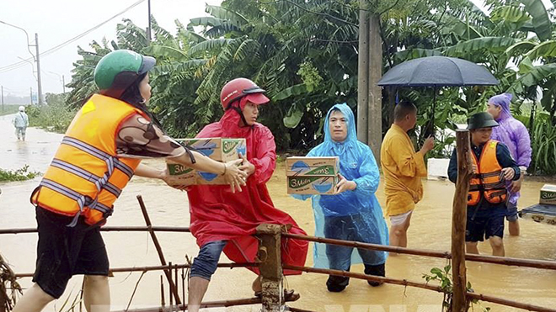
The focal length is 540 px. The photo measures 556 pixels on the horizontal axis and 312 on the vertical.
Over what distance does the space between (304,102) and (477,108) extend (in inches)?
163

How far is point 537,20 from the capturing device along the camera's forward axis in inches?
371

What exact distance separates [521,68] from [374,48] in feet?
9.06

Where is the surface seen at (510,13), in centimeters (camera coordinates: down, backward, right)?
(-248, -928, 403)

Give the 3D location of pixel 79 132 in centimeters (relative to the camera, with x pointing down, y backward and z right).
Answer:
(-11, -246, -91)

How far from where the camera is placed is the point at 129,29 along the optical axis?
2112cm

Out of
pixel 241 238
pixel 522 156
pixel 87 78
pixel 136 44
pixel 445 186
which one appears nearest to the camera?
pixel 241 238

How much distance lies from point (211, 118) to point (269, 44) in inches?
120

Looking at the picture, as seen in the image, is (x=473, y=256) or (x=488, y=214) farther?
(x=488, y=214)

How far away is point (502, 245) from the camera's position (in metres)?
4.52

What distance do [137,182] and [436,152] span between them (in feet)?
20.7

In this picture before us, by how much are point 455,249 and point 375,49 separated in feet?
26.9

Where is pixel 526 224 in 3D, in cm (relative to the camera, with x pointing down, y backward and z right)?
(82, -643, 298)

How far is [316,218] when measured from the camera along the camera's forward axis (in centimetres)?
414

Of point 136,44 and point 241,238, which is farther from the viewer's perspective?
point 136,44

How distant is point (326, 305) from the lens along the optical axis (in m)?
3.99

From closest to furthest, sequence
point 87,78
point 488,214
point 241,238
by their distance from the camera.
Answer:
point 241,238, point 488,214, point 87,78

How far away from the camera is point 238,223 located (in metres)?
3.20

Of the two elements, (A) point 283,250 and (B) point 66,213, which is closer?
(B) point 66,213

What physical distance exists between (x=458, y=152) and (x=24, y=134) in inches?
861

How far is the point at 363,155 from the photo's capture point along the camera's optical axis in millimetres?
3932

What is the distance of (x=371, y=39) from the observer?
1030 cm

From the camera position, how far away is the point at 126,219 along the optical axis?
294 inches
